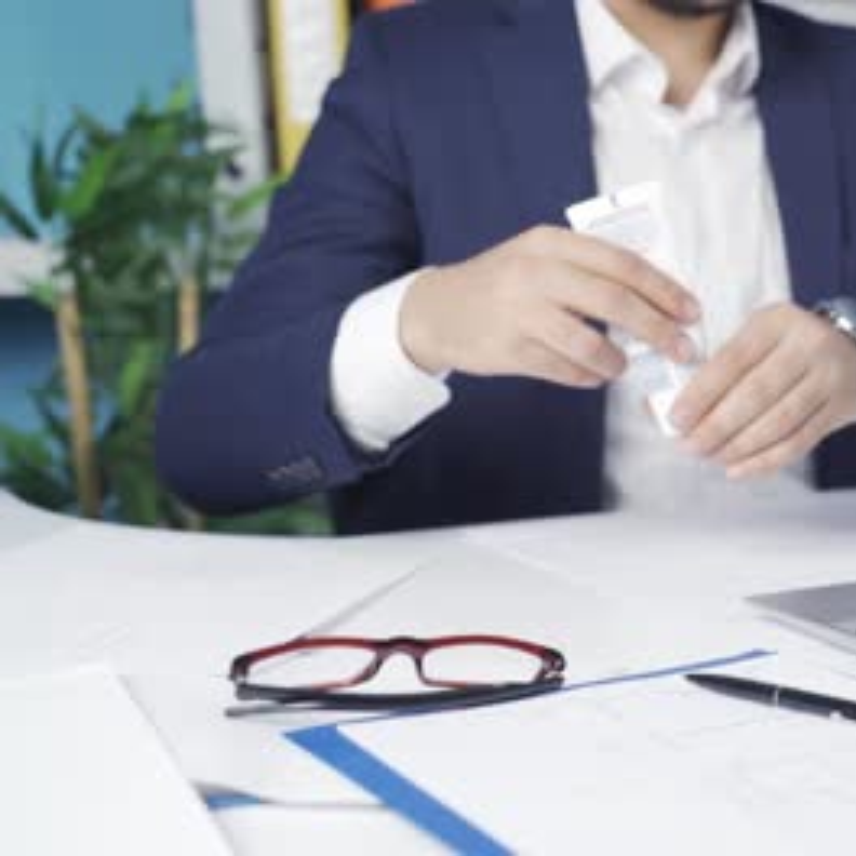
Along its longest axis, the eyeglasses measures fifteen centimetres.
Measured from the camera, the black pen is one hundred centimetres away.
In camera coordinates, the eyeglasses has a depth of one hundred ten centimetres.
